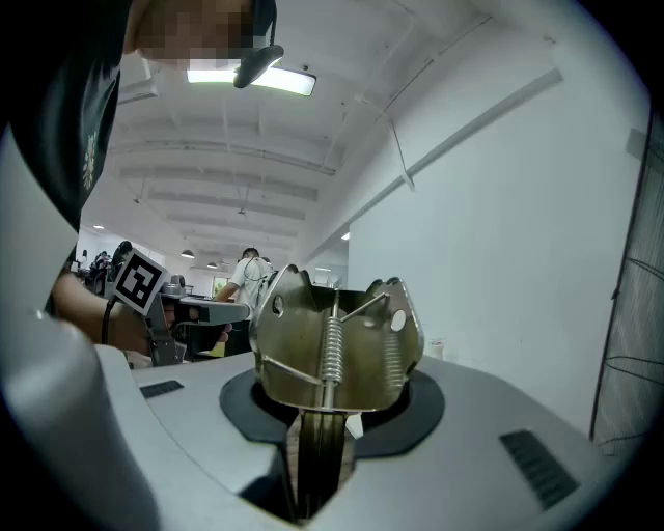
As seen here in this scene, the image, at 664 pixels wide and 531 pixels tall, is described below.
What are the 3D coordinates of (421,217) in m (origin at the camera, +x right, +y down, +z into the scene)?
(0.619, -0.331, 0.991)

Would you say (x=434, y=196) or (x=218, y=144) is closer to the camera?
(x=434, y=196)

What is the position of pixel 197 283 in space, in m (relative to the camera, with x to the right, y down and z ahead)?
(-5.528, 0.792, 5.147)

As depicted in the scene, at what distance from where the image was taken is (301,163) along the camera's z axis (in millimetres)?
2475

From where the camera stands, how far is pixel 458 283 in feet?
2.317

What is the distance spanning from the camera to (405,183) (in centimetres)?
116.1

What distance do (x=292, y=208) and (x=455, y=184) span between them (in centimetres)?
449.7

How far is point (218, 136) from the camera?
169.0 centimetres

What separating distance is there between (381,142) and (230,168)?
10.670ft

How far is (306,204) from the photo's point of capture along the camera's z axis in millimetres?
4265

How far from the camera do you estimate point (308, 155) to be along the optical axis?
229.0cm

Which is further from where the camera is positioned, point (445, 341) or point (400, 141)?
point (400, 141)

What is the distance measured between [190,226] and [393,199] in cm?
679.1

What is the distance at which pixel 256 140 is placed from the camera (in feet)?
6.404

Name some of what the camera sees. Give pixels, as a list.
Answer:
- brass-coloured metal spring clip (337, 342)

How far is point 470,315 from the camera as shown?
610mm

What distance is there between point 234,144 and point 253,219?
3.198 meters

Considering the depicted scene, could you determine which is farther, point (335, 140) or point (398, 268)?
point (335, 140)
